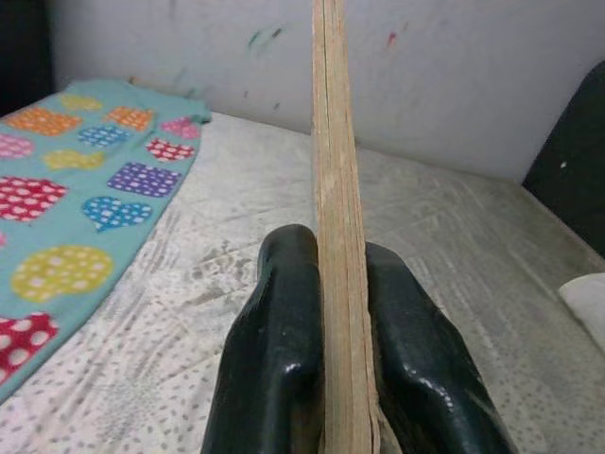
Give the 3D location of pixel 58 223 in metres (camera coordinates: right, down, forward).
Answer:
(-0.443, -0.003, 0.681)

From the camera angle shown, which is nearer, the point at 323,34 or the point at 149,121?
the point at 323,34

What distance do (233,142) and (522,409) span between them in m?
0.976

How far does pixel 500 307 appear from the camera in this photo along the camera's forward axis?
0.807 meters

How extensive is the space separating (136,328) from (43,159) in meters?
0.535

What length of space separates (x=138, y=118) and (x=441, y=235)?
922 millimetres

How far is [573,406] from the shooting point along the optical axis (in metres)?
0.626

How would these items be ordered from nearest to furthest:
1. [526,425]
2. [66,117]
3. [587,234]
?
[526,425] < [66,117] < [587,234]

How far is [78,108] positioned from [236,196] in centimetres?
56.8

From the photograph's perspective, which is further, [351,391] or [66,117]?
[66,117]

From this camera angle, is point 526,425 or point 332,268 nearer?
point 332,268

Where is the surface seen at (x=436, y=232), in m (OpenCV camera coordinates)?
(0.343, 0.018, 1.020)

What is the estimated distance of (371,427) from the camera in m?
0.062

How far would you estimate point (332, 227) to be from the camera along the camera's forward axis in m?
0.078

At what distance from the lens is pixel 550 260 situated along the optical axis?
1.059m

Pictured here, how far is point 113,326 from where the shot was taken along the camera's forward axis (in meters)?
0.533

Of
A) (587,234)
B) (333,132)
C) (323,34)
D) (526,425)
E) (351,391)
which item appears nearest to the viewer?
(351,391)

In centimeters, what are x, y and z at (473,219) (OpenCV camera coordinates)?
(49.8, -1.6, 115.2)

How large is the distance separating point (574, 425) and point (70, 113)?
1300mm

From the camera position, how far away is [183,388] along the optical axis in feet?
1.583

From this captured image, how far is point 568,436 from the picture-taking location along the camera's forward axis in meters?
0.571

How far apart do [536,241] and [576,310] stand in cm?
34.7

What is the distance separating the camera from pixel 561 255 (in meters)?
1.106
